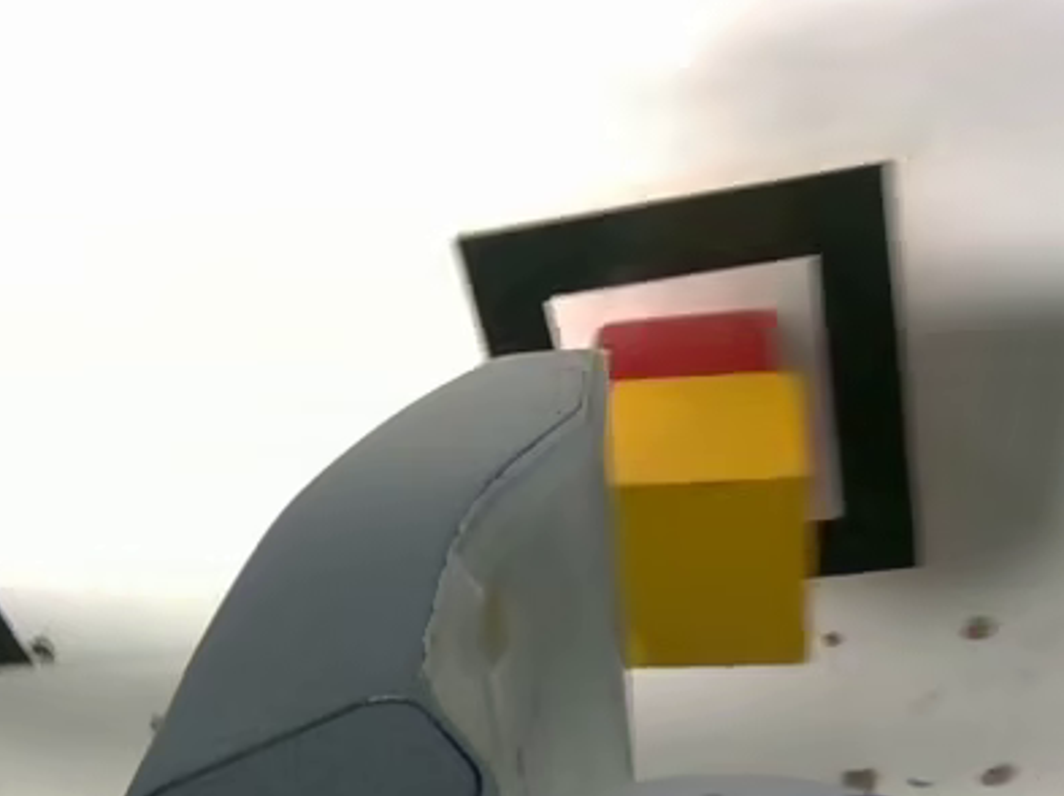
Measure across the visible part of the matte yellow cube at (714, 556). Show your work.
Actual span ≈ 5.5 cm
Edge pixels: (705, 378), (721, 665)
Span in pixels = √((721 - 705)² + (665 - 378)²) = 287 px
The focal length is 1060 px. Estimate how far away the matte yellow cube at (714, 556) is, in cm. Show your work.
Distance = focal length × actual span / span in pixels = 1060 × 5.5 / 287 = 20.3 cm
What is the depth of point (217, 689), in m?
0.08
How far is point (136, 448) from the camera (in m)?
0.28
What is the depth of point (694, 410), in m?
0.20
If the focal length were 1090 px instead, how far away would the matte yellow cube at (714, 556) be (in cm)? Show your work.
Distance = focal length × actual span / span in pixels = 1090 × 5.5 / 287 = 20.9 cm
